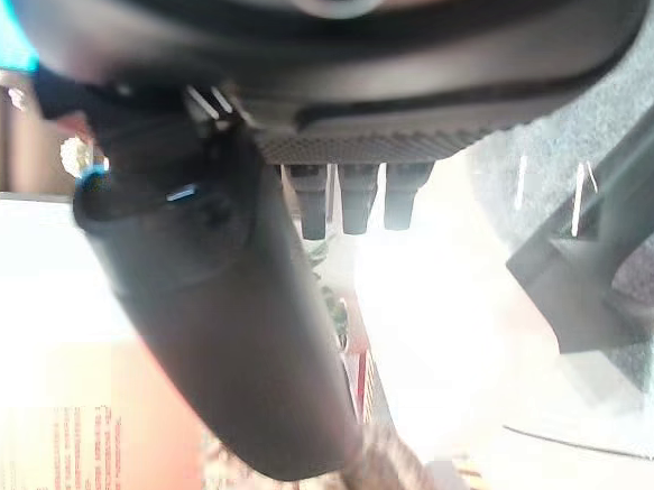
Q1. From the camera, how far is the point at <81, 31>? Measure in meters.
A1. About 0.043m from the camera.

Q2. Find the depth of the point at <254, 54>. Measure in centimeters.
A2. It's 4.6cm away.

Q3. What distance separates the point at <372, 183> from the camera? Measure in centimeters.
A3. Approximately 10.9cm.

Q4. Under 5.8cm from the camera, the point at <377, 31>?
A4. yes

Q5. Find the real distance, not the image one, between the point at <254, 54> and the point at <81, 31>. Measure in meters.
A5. Close to 0.021m.

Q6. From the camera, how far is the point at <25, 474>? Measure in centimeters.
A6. 74.8cm, roughly.

